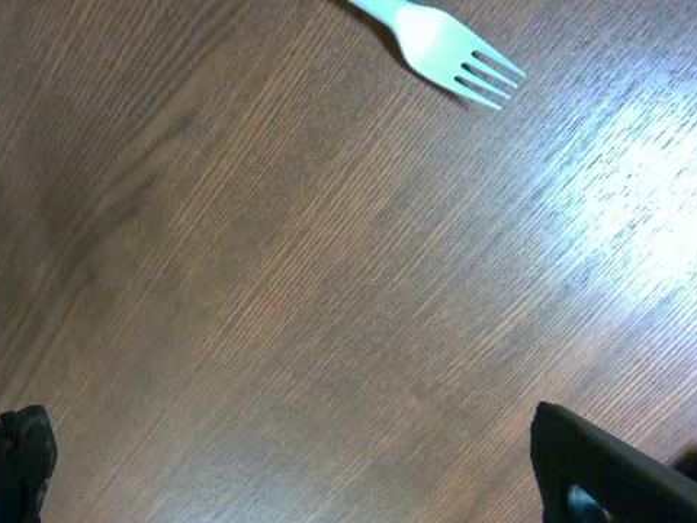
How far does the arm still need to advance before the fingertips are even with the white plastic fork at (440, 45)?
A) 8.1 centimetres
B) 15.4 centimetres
B

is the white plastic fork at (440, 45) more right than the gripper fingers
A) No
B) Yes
B

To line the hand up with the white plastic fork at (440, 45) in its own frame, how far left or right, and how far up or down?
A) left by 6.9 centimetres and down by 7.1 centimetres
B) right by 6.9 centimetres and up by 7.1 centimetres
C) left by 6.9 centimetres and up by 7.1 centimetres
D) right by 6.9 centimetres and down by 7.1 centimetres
B

